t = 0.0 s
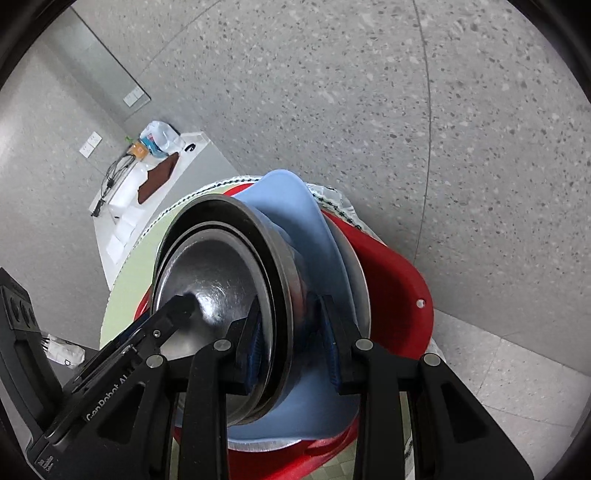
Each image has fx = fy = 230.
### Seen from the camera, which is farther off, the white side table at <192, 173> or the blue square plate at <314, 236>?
Given the white side table at <192, 173> and the blue square plate at <314, 236>, the farther one from the lens is the white side table.

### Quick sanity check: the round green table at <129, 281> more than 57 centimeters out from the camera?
no

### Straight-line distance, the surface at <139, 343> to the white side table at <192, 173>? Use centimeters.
The surface at <139, 343> and the white side table at <192, 173> are 65.2 centimeters apart.

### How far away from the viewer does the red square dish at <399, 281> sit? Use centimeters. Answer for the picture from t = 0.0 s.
In camera coordinates, the red square dish at <399, 281> has a depth of 11.6 centimeters.

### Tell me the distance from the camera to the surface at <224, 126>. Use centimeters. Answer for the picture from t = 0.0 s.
The surface at <224, 126> has a depth from the camera of 54.1 centimeters.

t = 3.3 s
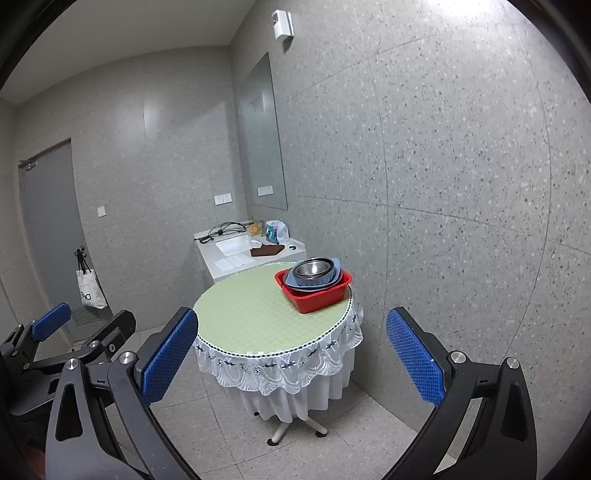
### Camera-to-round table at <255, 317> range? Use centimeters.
The round table at <255, 317> has a depth from the camera of 69.9 centimeters.

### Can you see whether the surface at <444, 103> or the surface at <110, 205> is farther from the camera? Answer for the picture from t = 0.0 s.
Of the surface at <444, 103> and the surface at <110, 205>, the more distant from the viewpoint is the surface at <110, 205>.

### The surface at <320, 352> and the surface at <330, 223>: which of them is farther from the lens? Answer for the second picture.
When the surface at <320, 352> and the surface at <330, 223> are compared by camera distance, the farther is the surface at <330, 223>.

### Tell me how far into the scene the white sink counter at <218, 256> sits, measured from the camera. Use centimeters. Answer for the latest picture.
The depth of the white sink counter at <218, 256> is 153.9 centimeters.

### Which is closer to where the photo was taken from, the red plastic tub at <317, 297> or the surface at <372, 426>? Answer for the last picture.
Comparing the red plastic tub at <317, 297> and the surface at <372, 426>, the smaller distance from the camera belongs to the red plastic tub at <317, 297>.

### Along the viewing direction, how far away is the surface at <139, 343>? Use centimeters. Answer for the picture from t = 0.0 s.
The distance from the camera to the surface at <139, 343> is 11.7 centimeters.

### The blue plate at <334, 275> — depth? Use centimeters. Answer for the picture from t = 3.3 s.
From where the picture was taken, the blue plate at <334, 275> is about 72.7 centimeters away.

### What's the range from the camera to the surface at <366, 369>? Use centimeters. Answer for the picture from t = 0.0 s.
The surface at <366, 369> has a depth from the camera of 6.7 centimeters.

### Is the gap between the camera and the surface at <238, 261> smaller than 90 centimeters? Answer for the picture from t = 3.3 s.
no

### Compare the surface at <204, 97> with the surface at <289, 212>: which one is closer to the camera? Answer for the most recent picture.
Between the surface at <204, 97> and the surface at <289, 212>, the one more in the foreground is the surface at <289, 212>.

